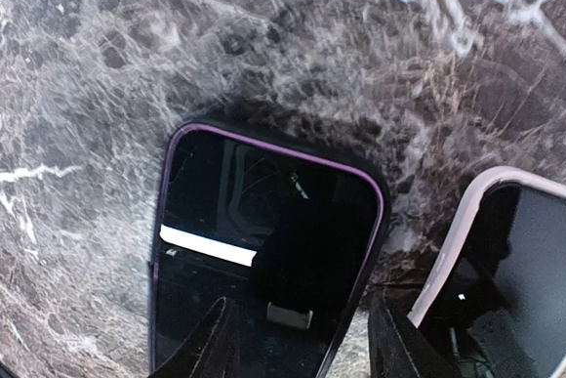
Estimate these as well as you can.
| the phone @ (528, 266) offset above or below gripper aim (wrist camera) | up: 1.4 cm |
| the phone @ (528, 266) left/right from fingers | right: 7.3 cm |
